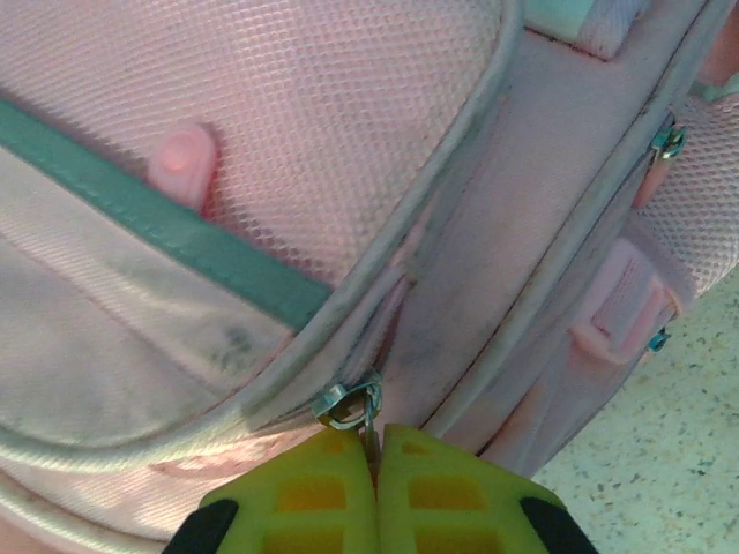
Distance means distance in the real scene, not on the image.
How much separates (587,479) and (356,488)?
17.5 centimetres

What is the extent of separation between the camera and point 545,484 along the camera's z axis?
0.200 metres

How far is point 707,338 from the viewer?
0.677 feet

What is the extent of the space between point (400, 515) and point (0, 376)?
9.3 centimetres

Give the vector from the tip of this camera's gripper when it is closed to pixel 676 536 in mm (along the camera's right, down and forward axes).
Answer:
(129, 74, 98)

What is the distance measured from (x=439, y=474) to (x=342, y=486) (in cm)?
1.5

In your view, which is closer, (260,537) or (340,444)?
(260,537)

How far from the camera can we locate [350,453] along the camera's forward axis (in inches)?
3.01

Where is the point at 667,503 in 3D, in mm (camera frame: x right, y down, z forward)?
(129, 96, 194)

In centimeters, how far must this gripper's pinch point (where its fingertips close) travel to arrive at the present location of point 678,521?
17.8

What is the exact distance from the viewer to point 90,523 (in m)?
0.110

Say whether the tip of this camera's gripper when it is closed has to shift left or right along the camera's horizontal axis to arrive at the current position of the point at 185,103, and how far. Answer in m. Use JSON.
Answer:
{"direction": "left", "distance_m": 0.044}

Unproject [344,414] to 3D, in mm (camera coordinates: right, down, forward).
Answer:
(-5, 26, 87)

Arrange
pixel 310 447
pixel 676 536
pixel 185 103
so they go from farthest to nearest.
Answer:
pixel 676 536
pixel 185 103
pixel 310 447

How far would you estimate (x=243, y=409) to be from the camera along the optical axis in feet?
0.271

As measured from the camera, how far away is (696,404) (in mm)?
201

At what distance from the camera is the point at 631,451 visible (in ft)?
0.654

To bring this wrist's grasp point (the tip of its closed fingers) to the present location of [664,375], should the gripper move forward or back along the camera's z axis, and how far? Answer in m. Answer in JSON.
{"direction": "forward", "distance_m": 0.112}

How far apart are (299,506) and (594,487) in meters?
0.182

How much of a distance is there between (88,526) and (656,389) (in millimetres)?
221

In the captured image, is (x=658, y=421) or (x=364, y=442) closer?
(x=364, y=442)

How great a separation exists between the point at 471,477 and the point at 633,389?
0.172 m

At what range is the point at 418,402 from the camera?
0.349 feet

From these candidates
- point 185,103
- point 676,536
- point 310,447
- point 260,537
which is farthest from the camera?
point 676,536

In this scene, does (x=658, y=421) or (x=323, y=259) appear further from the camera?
(x=658, y=421)

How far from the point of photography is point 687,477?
0.195 m

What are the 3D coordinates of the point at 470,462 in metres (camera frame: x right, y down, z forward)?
(0.016, 0.029, 0.072)
